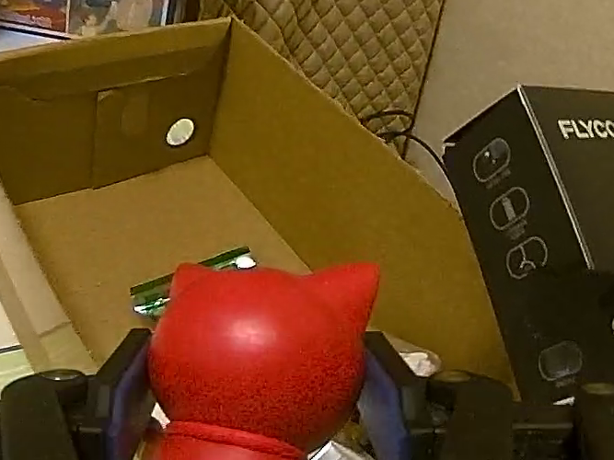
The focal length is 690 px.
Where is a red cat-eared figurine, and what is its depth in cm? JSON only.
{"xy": [259, 352], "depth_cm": 12.3}
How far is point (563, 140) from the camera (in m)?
0.193
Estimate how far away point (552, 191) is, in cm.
18.4
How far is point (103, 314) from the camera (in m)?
0.426
